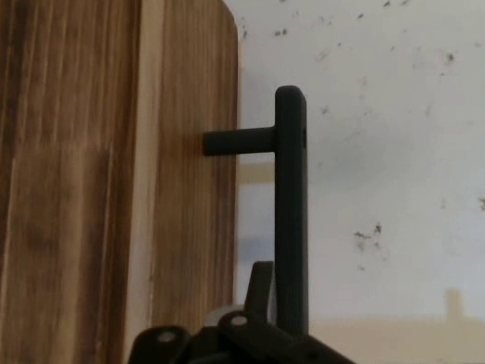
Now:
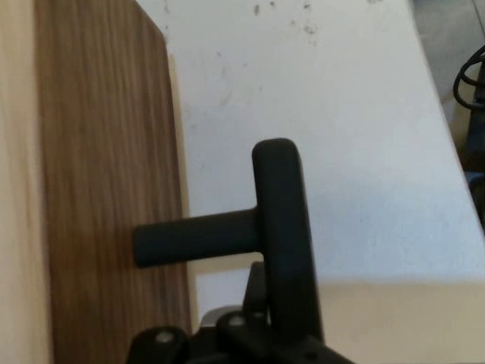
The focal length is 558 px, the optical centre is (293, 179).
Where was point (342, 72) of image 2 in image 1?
out of view
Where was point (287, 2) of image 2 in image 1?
out of view
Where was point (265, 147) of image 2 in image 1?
moved
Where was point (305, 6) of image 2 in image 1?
out of view
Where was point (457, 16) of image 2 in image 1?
out of view
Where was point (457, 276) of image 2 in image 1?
out of view
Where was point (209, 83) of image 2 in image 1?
out of view
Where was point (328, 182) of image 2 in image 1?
out of view
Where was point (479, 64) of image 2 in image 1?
out of view
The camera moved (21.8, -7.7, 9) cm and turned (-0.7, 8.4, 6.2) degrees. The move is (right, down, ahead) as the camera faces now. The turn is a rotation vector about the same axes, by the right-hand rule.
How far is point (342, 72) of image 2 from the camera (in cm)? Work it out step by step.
Same point in image 1: out of view, so can't triangulate
Depth by eye ~ 24.5 cm
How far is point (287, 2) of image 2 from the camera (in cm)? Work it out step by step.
Same point in image 1: out of view, so can't triangulate
Depth by eye ~ 25.4 cm
